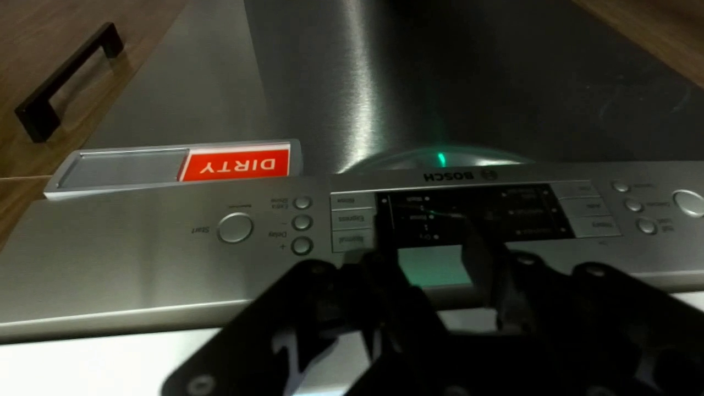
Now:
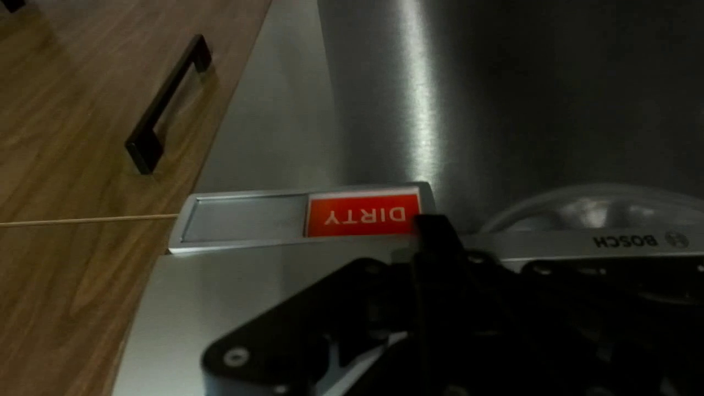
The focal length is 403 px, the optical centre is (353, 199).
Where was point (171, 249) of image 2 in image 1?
[46, 194]
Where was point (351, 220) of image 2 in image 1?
[225, 169]
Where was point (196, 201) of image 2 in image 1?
[78, 156]
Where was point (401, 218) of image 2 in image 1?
[271, 167]
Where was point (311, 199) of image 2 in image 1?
[191, 153]
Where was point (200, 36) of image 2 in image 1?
[110, 24]
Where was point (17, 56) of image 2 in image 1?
out of view
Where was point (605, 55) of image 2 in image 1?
[476, 49]
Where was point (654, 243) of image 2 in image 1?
[471, 177]
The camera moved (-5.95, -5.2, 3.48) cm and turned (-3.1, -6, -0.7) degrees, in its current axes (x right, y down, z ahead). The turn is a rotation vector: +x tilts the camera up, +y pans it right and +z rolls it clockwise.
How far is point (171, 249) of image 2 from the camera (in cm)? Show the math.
Match in image 1: (46, 194)
Lens distortion: small
With the camera's turn undone = (46, 194) rotated by (3.1, 6, 0.7) degrees = (108, 170)
Disparity in y = 170 - 249 = -79 px
Pixels from centre = 170 - 199 = -29 px
Depth = (focal length * move down - pixels from centre * move ahead) / disparity = (403 * (-5.2) - (-29) * 3.48) / (-79) = (-2095.6 - (-100.92)) / (-79) = -1994.68 / (-79) = 25.2 cm
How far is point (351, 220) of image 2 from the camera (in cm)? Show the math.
Match in image 1: (225, 169)
Lens distortion: small
With the camera's turn undone = (225, 169) rotated by (3.1, 6, 0.7) degrees = (270, 147)
Disparity in x = 270 - 351 = -81 px
Pixels from centre = 270 - 353 = -83 px
Depth = (focal length * move right - pixels from centre * move ahead) / disparity = (403 * (-5.95) - (-83) * 3.48) / (-81) = (-2397.85 - (-288.84)) / (-81) = -2109.01 / (-81) = 26.0 cm
